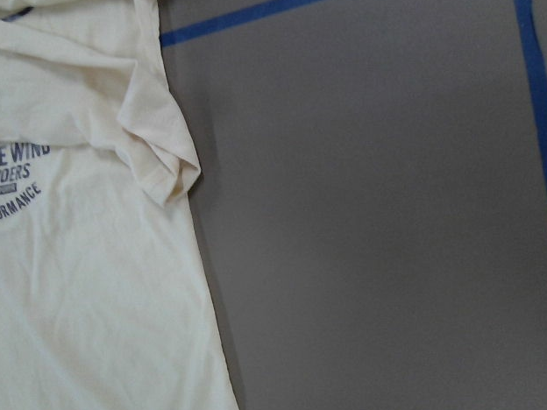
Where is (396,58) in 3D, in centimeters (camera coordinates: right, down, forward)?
(7.6, -9.1, 24.9)

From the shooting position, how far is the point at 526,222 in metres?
0.234

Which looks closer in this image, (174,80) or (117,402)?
(174,80)

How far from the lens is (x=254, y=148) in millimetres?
277

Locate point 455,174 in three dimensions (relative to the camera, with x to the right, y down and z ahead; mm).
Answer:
(109, -18, 243)

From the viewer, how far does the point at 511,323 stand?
0.238 m

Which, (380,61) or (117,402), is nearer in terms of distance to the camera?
(380,61)

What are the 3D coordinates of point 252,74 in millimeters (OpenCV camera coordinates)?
(-15, -89, 275)

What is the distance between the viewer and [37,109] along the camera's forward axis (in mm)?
320

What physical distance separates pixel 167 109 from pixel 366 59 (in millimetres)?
136

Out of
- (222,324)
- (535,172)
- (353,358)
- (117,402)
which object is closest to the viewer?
(535,172)

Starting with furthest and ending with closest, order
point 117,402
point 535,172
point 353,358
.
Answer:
1. point 117,402
2. point 353,358
3. point 535,172

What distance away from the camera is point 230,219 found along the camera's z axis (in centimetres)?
28.4

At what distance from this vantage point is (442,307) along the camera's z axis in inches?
9.77

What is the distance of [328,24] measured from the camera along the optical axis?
10.23 inches

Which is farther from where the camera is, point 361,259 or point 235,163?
point 235,163

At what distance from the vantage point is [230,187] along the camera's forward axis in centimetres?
28.3

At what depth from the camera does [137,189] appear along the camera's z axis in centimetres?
30.0

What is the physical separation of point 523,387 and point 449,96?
0.584ft

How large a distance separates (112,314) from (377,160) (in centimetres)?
22.6

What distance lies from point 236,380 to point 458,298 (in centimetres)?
16.0

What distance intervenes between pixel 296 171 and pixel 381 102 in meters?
0.069

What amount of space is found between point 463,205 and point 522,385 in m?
0.112
